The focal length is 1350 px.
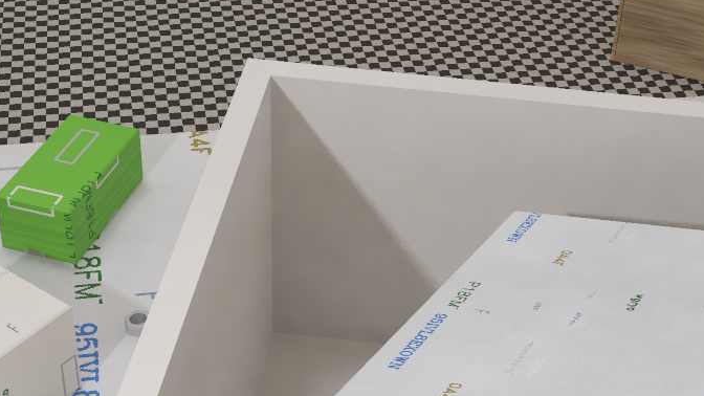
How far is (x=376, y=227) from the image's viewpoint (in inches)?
19.28

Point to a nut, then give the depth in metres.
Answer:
(134, 320), 0.532 metres

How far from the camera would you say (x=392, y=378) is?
1.139 feet

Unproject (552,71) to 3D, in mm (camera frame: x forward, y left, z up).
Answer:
(2399, -360, 226)

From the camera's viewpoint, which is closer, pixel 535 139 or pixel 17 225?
pixel 535 139

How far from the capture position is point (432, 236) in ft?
1.60

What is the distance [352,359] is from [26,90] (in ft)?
6.17

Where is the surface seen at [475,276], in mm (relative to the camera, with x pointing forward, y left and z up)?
(399, -37, -23)

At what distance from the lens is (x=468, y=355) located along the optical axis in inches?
13.95

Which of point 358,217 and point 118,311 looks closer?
point 358,217

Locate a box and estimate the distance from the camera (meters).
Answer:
(69, 189), 0.556 meters

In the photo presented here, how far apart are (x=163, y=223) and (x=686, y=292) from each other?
274mm

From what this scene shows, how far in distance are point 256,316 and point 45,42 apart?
2.04 meters

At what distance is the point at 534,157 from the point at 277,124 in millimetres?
90

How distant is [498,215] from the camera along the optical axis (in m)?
0.48

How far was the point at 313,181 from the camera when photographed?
0.48m

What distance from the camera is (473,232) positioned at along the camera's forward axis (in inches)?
19.10

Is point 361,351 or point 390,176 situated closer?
point 390,176

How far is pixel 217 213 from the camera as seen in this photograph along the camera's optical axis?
15.54 inches
